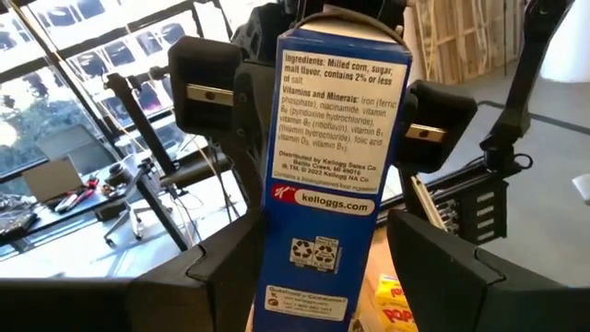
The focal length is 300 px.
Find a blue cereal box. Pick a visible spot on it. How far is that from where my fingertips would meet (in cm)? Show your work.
Where the fingertips would meet: pixel (325, 221), depth ~ 11.0 cm
Blue cereal box: pixel (343, 64), depth ~ 9.0 cm
Ahead = object depth - fingertip depth = 9.0 - 11.0 = -2.0 cm
Right of the fingertips ~ 0.4 cm
Down from the fingertips ~ -5.1 cm
Total distance = sqrt(ahead**2 + right**2 + down**2) = sqrt((-2.0)**2 + 0.4**2 + (-5.1)**2) = 5.5 cm
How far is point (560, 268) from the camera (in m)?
1.314
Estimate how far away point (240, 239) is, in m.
0.077
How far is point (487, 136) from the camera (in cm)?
71.6
